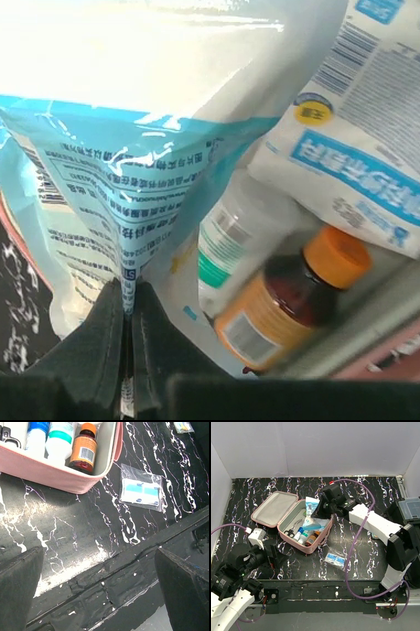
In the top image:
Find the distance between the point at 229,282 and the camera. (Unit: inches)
It's roughly 10.6 in from the lens.
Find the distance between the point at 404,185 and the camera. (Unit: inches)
It's roughly 8.7 in from the lens.
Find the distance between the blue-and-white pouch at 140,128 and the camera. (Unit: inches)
It's roughly 3.9 in from the lens.
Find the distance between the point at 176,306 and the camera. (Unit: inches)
It's roughly 6.0 in from the lens.
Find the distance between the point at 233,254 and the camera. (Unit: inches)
It's roughly 10.1 in from the lens.
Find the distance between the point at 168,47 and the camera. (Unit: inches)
It's roughly 3.7 in from the lens.
